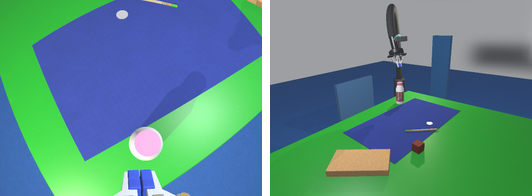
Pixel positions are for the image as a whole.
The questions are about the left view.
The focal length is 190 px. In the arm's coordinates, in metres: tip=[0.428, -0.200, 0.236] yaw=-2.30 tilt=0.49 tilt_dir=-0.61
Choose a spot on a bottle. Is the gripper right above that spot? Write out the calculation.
Bottle: pixel (146, 143)
Where the gripper would land: (137, 158)
Error right in the image ≈ 0.010 m
Error up in the image ≈ 0.025 m
Image right, in the arm's axes = (cos(yaw), sin(yaw)) = (cos(-2.30), sin(-2.30)) = (-0.666, -0.746)
Image up, in the arm's axes = (-sin(yaw), cos(yaw)) = (0.746, -0.666)
Move = error right × image right + error up × image up = 0.010 × (-0.666, -0.746) + 0.025 × (0.746, -0.666) = (0.012, -0.024) m
Goal = tip + move = (0.428, -0.200) + (0.012, -0.024) = (0.440, -0.224) m
Distance to move = √(0.012² + (-0.024)²) = 0.027 m
Lined up (within 0.02 m)? 0.027 ≥ 0.02, so no
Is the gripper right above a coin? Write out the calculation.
Coin: pixel (122, 14)
Where the gripper would land: (137, 158)
Error right in the image ≈ -0.024 m
Error up in the image ≈ 0.299 m
Image right, in the arm's axes = (cos(yaw), sin(yaw)) = (cos(-2.30), sin(-2.30)) = (-0.666, -0.746)
Image up, in the arm's axes = (-sin(yaw), cos(yaw)) = (0.746, -0.666)
Move = error right × image right + error up × image up = -0.024 × (-0.666, -0.746) + 0.299 × (0.746, -0.666) = (0.239, -0.181) m
Goal = tip + move = (0.428, -0.200) + (0.239, -0.181) = (0.667, -0.381) m
Distance to move = √(0.239² + (-0.181)²) = 0.300 m
Lined up (within 0.02 m)? 0.300 ≥ 0.02, so no
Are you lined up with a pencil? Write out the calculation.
Pencil: pixel (149, 0)
Where the gripper would land: (137, 158)
Error right in the image ≈ 0.038 m
Error up in the image ≈ 0.340 m
Image right, in the arm's axes = (cos(yaw), sin(yaw)) = (cos(-2.30), sin(-2.30)) = (-0.666, -0.746)
Image up, in the arm's axes = (-sin(yaw), cos(yaw)) = (0.746, -0.666)
Move = error right × image right + error up × image up = 0.038 × (-0.666, -0.746) + 0.340 × (0.746, -0.666) = (0.228, -0.255) m
Goal = tip + move = (0.428, -0.200) + (0.228, -0.255) = (0.656, -0.455) m
Distance to move = √(0.228² + (-0.255)²) = 0.342 m
Lined up (within 0.02 m)? 0.342 ≥ 0.02, so no
